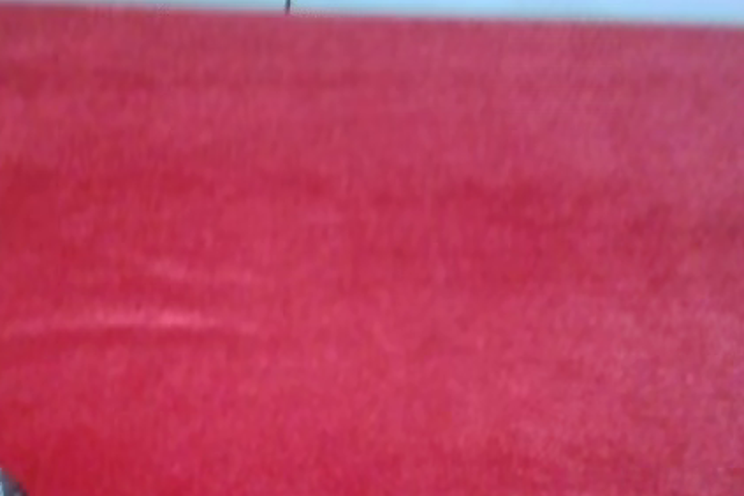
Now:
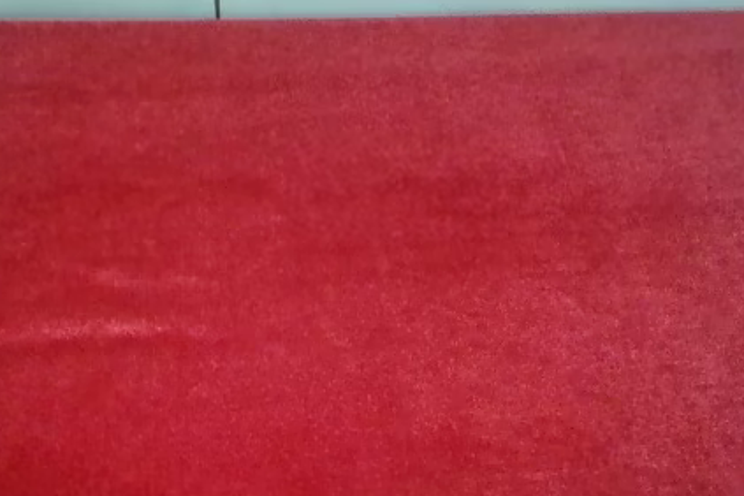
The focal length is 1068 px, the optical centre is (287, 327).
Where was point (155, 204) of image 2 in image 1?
[215, 197]
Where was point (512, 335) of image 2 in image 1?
[567, 351]
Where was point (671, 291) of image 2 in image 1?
[733, 315]
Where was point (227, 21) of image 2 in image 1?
[298, 15]
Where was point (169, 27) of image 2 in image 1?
[239, 17]
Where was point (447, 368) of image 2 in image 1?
[498, 381]
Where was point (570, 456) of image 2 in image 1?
[618, 479]
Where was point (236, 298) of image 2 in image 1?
[290, 296]
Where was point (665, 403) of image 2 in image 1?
[720, 431]
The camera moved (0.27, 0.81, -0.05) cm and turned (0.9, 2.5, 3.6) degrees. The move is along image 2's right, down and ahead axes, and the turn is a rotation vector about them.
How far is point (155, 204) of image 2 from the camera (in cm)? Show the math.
Match in image 1: (215, 197)
Lens distortion: small
Corrected for the turn = (215, 197) rotated by (-0.9, -2.5, -3.6) degrees = (161, 220)
Shift in y = 220 − 204 = 16 px
Pixels from centre = 220 − 327 = -107 px
Depth = (focal length × move down − pixels from centre × move ahead) / shift = (1068 × 0.81 − (-107) × (-0.05)) / 16 = (865.08 − 5.35) / 16 = 859.73 / 16 = 53.7 cm
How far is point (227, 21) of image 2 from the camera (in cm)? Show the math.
Match in image 1: (298, 15)
Lens distortion: small
Corrected for the turn = (298, 15) rotated by (-0.9, -2.5, -3.6) degrees = (232, 34)
Shift in y = 34 − 21 = 13 px
Pixels from centre = 34 − 327 = -293 px
Depth = (focal length × move down − pixels from centre × move ahead) / shift = (1068 × 0.81 − (-293) × (-0.05)) / 13 = (865.08 − 14.65) / 13 = 850.43 / 13 = 65.4 cm
